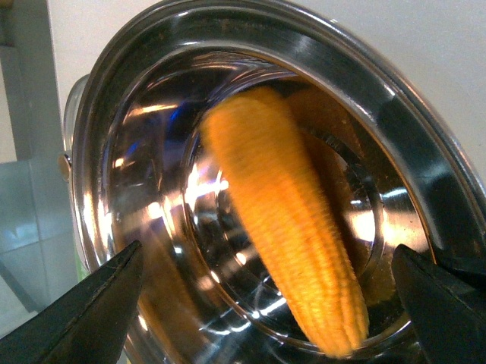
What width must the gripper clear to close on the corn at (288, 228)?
4.5 cm

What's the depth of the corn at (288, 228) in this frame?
15.5 cm

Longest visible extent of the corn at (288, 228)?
14.5 cm

